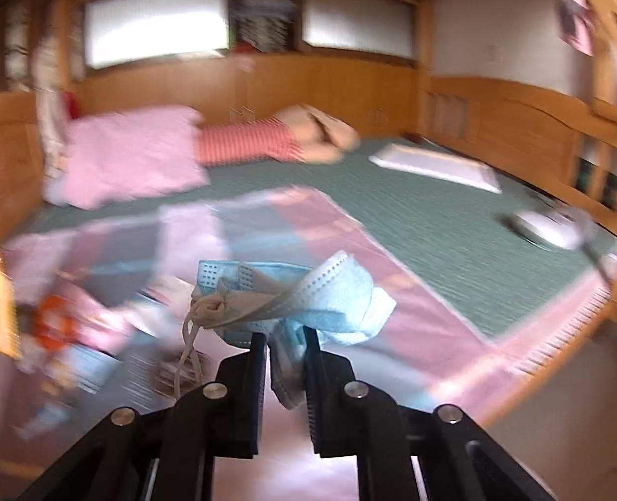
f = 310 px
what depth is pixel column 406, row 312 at 433 mm
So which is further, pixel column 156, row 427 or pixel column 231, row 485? pixel column 231, row 485
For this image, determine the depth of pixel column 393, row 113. 1634 mm
